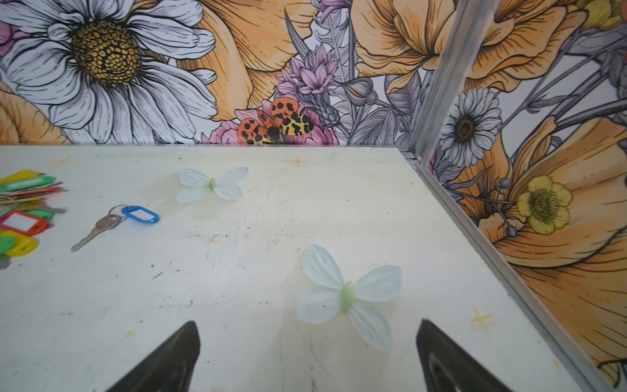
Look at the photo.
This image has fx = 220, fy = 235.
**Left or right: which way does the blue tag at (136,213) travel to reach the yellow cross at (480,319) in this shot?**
Right.

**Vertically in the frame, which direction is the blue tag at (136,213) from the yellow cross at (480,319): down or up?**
Up.

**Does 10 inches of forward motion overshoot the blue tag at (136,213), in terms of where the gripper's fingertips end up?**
Yes.

